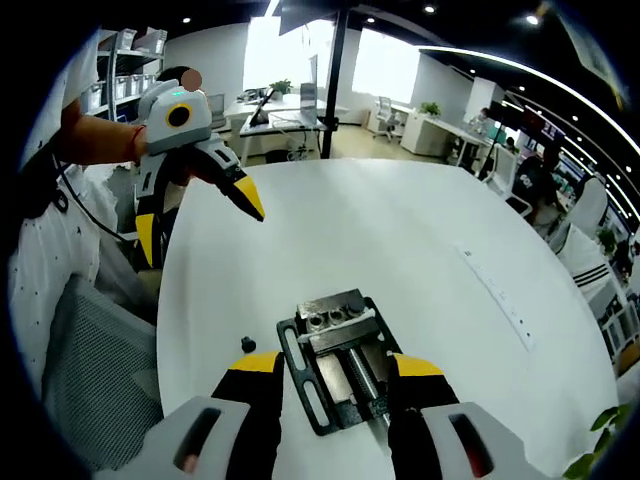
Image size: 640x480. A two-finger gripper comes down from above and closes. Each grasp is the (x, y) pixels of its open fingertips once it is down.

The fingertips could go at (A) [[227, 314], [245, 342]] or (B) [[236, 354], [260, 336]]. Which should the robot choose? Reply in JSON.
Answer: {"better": "B", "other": "finger_hits_object"}

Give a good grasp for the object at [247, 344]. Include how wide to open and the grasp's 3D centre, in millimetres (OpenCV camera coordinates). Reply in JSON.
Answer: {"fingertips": [[240, 333], [255, 356]], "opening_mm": 37, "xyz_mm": [-102, 113, 232]}

